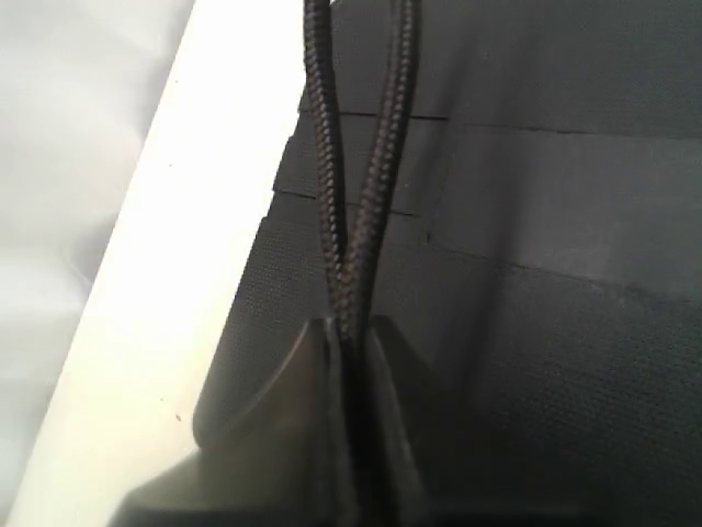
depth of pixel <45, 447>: 15.8 inches
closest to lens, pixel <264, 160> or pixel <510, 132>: Pixel <510, 132>
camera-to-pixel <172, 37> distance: 17.5 inches
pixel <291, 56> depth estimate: 14.2 inches
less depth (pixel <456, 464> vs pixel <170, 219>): Pixel <456, 464>
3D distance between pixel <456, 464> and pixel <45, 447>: 17.1 inches
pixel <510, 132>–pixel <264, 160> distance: 7.8 inches
